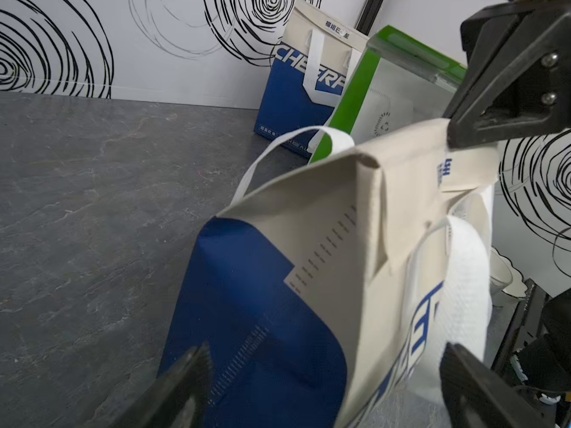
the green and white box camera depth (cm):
29
